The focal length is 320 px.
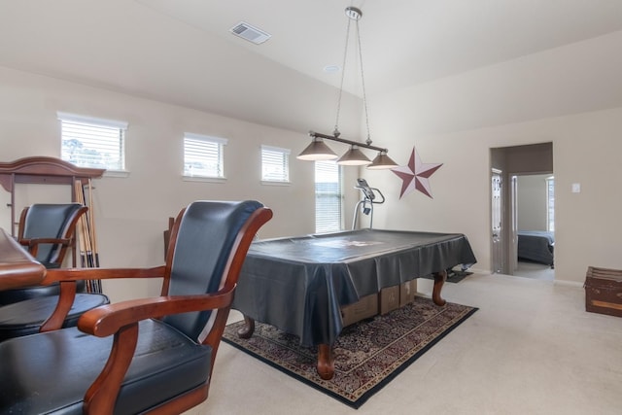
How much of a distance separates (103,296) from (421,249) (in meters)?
2.58

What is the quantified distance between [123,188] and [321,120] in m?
3.49

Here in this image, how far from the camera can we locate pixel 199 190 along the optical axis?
4535 millimetres

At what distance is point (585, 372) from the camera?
229 centimetres

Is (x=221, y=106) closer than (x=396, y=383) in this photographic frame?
No

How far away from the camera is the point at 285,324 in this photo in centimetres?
221

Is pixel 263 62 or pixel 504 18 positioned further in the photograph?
pixel 263 62

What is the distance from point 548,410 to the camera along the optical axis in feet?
6.20

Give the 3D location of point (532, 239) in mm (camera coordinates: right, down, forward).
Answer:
(5020, 728, 7340)

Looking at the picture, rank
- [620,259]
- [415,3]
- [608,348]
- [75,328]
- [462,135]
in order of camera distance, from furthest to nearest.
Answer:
[462,135] > [620,259] > [415,3] > [608,348] > [75,328]

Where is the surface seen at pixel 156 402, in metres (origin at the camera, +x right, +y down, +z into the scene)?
(-0.52, 0.66, 1.09)

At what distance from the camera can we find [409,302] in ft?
12.5

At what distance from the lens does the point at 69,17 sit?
2916mm

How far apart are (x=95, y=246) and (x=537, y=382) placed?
13.5ft

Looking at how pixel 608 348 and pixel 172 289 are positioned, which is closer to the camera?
pixel 172 289

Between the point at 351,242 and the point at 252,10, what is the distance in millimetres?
2606

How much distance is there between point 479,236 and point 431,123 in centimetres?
214

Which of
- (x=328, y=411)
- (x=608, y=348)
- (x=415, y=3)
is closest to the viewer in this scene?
(x=328, y=411)

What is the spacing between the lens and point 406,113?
594cm

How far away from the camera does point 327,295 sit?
2.06 meters

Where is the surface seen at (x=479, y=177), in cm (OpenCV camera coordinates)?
(286, -51, 548)

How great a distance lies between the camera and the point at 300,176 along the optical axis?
235 inches

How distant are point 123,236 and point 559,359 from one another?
442 centimetres
